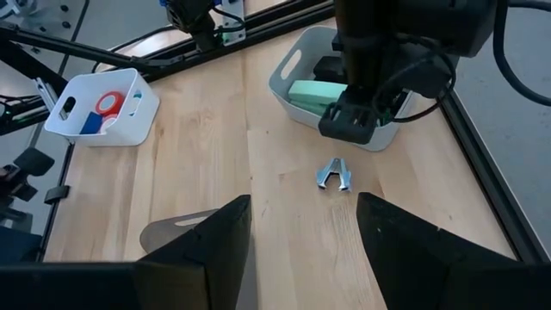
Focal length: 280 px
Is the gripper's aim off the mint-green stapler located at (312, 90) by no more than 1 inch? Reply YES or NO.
NO
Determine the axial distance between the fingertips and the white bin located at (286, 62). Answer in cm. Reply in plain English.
Measured along the approach axis, the fingertips are short of the white bin located at (286, 62) by 36.3 centimetres.
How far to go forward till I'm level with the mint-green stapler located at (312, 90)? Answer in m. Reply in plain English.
In the gripper's forward direction, the gap from the tips to the mint-green stapler located at (312, 90) measures 0.343 metres.
